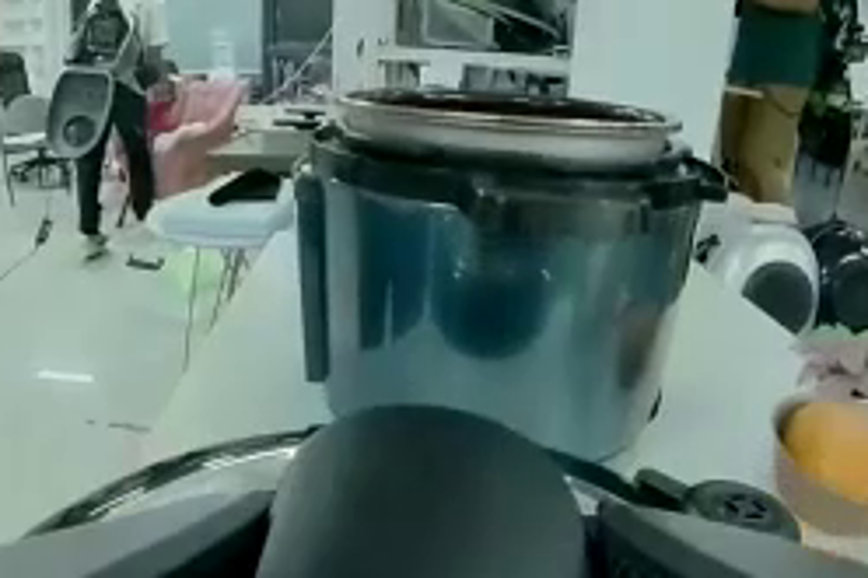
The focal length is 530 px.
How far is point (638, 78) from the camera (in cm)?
94.5
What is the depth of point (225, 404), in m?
0.375
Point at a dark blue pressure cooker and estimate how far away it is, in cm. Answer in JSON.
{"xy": [495, 267], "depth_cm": 24.4}
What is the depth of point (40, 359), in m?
1.689
